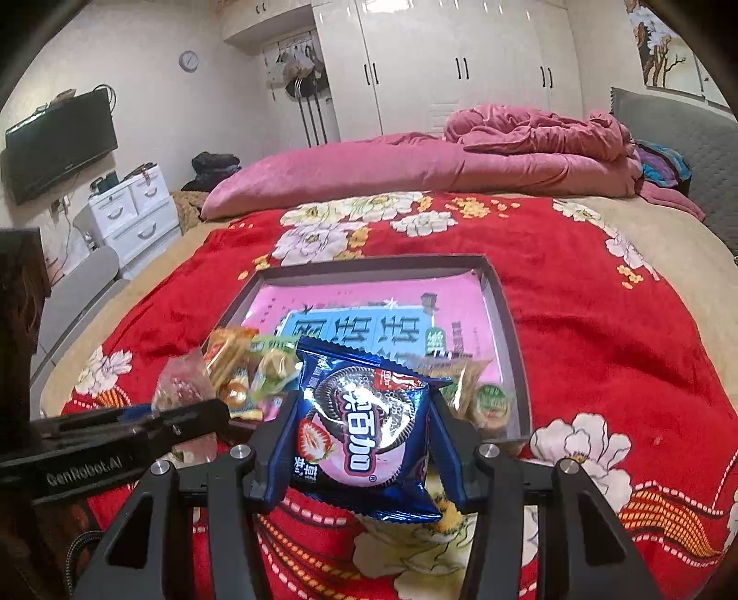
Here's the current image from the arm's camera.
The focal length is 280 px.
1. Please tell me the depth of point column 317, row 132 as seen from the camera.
About 273.5 cm
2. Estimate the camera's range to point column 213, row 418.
About 13.2 cm
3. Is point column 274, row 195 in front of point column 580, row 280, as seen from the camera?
No
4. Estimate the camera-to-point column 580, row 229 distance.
About 35.2 cm
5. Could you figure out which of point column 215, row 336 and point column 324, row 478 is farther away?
Point column 215, row 336
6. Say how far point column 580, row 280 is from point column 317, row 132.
About 338.4 cm
